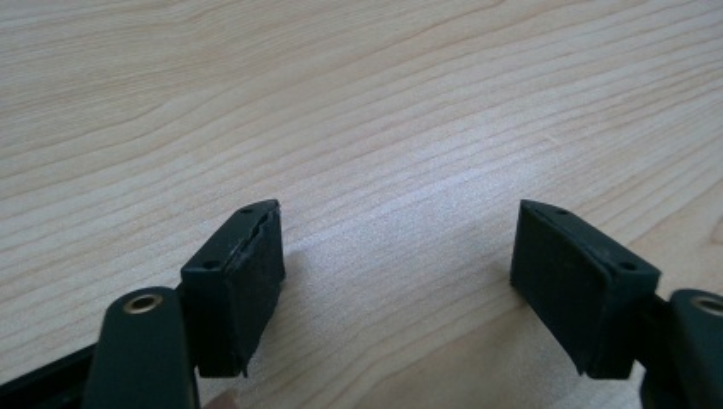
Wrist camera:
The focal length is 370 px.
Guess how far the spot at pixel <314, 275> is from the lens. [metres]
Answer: 0.11 metres
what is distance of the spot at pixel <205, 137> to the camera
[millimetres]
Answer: 132 millimetres
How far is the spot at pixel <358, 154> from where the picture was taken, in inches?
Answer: 5 inches
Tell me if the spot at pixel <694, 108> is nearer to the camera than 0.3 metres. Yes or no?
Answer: yes
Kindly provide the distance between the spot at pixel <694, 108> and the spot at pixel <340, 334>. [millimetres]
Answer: 154 millimetres
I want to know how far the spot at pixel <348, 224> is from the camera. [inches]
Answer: 5 inches
